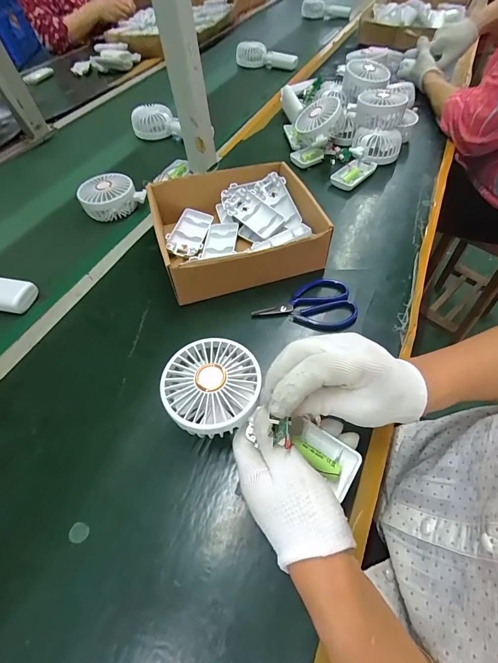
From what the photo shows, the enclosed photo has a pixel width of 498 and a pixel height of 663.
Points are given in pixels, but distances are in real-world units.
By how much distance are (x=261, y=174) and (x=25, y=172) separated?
547 mm

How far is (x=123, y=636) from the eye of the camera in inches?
10.25

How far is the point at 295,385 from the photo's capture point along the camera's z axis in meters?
0.24

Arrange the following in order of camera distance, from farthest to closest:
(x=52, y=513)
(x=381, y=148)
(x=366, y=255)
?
(x=381, y=148)
(x=366, y=255)
(x=52, y=513)

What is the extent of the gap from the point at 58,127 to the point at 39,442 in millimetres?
758

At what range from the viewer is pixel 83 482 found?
320mm

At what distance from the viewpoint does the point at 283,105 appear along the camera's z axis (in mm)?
703

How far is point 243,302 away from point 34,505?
0.29 metres

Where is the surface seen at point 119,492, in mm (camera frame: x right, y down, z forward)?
(-118, 147, 315)

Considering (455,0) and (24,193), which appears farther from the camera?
(455,0)

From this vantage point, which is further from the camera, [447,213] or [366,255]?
[447,213]

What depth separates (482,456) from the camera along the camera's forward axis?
0.943 feet

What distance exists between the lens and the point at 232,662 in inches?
9.77

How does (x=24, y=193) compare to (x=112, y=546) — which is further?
(x=24, y=193)

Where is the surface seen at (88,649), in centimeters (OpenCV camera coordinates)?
(-11.8, 23.6, 25.8)

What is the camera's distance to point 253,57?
91.6 cm

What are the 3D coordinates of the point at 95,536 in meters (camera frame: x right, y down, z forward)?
(-0.132, 0.176, 0.298)

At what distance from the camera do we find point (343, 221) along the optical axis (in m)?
0.52

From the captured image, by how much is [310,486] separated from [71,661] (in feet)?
0.71

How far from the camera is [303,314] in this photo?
41.7cm

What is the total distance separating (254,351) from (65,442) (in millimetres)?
211

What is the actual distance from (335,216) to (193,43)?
31.1 centimetres

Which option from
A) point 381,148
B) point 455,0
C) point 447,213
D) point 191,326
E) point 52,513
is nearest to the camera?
point 52,513
